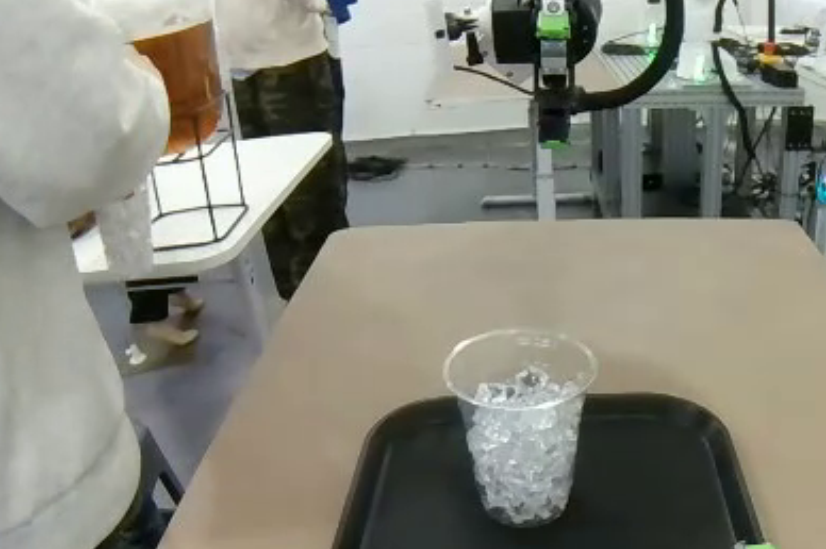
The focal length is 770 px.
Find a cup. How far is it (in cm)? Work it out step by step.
Position in the image: (539, 377)
Edges: (488, 514), (529, 331)
Apparent size = √((529 − 488)² + (514 − 331)²) = 188 px
True size ≈ 12.0 cm
Distance from the camera = focal length × true size / apparent size = 770 × 12.0 / 188 = 49.1 cm
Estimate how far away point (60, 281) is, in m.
0.507
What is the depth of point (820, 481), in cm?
52.0
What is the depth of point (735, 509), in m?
0.489
